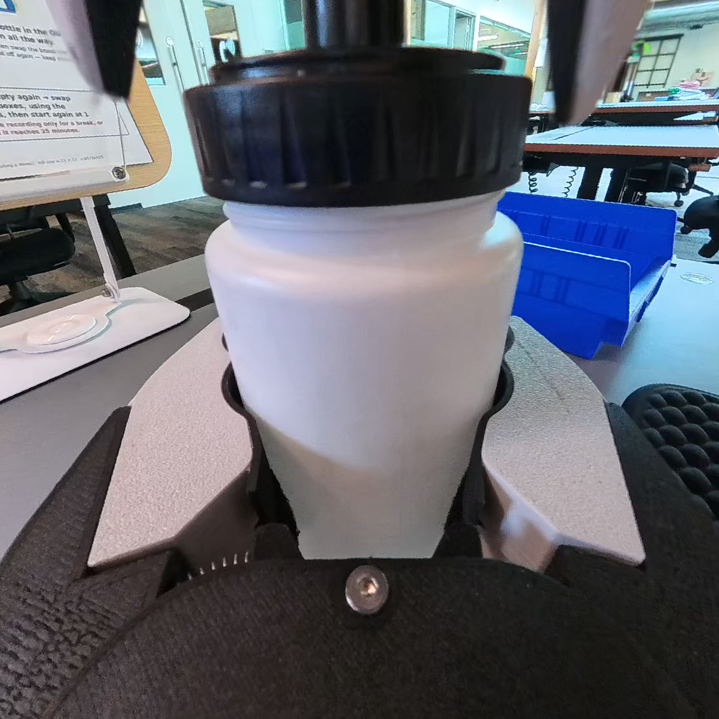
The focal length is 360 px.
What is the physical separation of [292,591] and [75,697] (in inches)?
0.98

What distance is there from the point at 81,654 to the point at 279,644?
2.6 centimetres

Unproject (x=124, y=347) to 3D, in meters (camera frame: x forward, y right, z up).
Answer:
(0.395, -0.249, 0.015)

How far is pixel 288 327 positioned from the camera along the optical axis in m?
0.06

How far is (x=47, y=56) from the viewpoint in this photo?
32.2cm

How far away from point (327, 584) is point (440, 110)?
0.07 meters

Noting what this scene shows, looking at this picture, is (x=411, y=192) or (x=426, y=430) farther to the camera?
(x=426, y=430)

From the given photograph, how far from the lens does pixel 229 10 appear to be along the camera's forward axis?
407.7 centimetres

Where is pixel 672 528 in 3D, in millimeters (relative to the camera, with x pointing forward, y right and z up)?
(60, 53, -28)

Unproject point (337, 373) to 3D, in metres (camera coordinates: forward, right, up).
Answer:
(0.066, -0.004, -0.002)

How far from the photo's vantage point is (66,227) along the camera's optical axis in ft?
5.64

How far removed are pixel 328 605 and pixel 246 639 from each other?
1.1cm

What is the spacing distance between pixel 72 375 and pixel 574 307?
0.47 metres

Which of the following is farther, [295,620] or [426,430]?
[426,430]

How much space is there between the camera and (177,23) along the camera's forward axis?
374.3 cm

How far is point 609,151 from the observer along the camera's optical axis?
1283 mm

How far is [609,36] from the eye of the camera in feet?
0.18

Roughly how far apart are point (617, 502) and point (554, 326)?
31.7 centimetres

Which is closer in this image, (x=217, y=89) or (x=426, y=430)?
(x=217, y=89)

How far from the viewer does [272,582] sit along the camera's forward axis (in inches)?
2.06

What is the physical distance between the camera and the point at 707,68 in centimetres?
446.4
